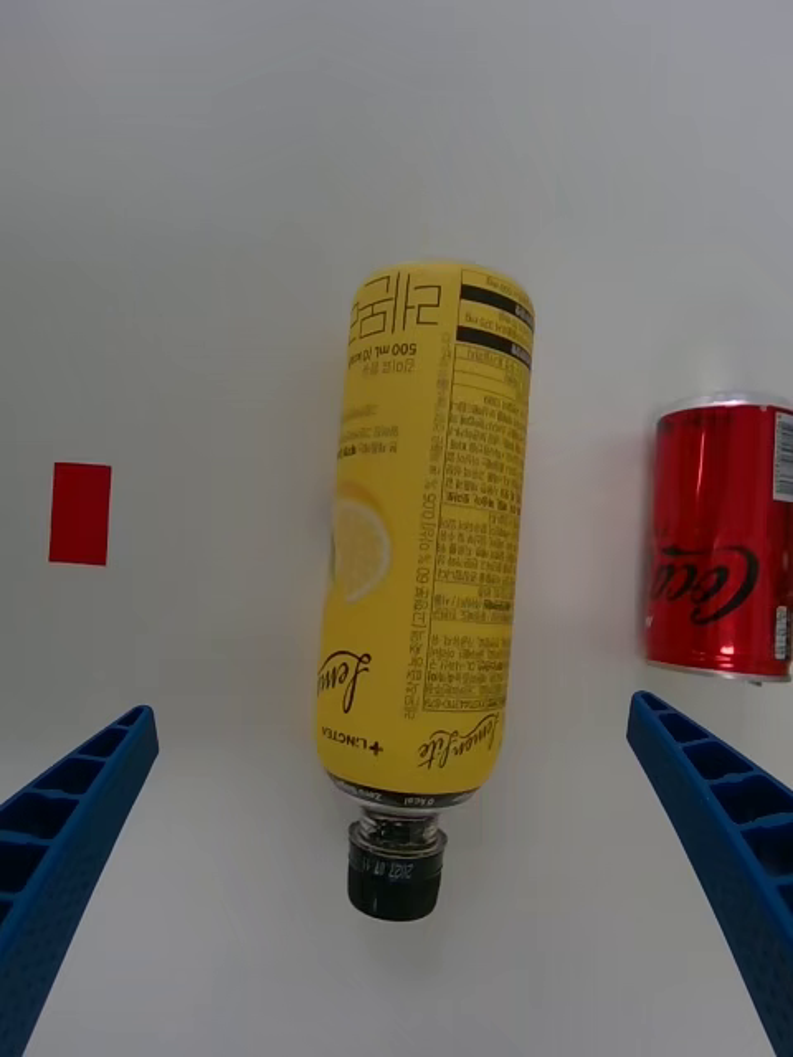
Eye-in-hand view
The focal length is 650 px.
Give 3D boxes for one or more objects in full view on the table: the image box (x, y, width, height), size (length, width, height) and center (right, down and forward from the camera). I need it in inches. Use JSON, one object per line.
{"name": "yellow bottle", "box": [317, 261, 217, 659], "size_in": [7.8, 2.2, 2.5], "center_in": [0.1, 0.8, 8.6]}

